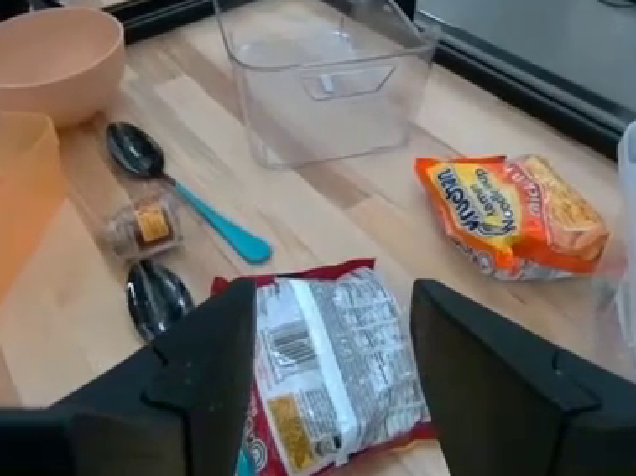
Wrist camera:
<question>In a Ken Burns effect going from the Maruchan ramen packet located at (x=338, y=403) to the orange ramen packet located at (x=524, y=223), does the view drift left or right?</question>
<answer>right</answer>
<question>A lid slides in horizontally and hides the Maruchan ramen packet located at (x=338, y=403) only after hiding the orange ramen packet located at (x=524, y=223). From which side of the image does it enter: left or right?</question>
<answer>right</answer>
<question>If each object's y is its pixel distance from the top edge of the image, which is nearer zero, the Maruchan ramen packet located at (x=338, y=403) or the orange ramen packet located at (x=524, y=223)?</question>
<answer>the orange ramen packet</answer>
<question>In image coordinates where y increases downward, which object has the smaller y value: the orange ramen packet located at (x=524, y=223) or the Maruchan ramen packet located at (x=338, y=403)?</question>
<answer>the orange ramen packet</answer>
